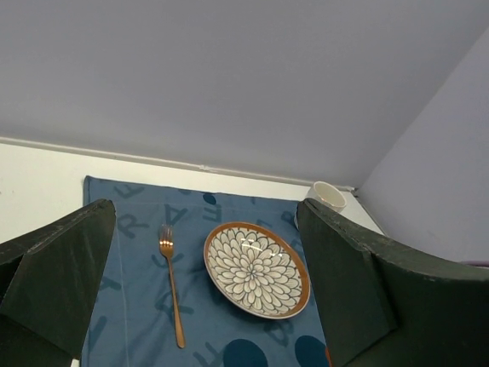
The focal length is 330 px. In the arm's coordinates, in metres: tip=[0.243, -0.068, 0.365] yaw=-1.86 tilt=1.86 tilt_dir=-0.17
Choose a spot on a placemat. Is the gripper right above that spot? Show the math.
Placemat: at (132, 326)
Spot straight below the gripper: below the picture
Error right in the picture ≈ 0.015 m
Error up in the picture ≈ 0.147 m
Picture right, in the arm's axes = (cos(yaw), sin(yaw)) = (cos(-1.86), sin(-1.86)) = (-0.285, -0.958)
Picture up, in the arm's axes = (-sin(yaw), cos(yaw)) = (0.958, -0.285)
Move = error right × picture right + error up × picture up = 0.015 × (-0.285, -0.958) + 0.147 × (0.958, -0.285) = (0.137, -0.056) m
Goal = tip + move = (0.243, -0.068) + (0.137, -0.056) = (0.380, -0.124) m
Length of the move = √(0.137² + (-0.056)²) = 0.148 m
Lined up (within 0.02 m)? 0.148 ≥ 0.02, so no
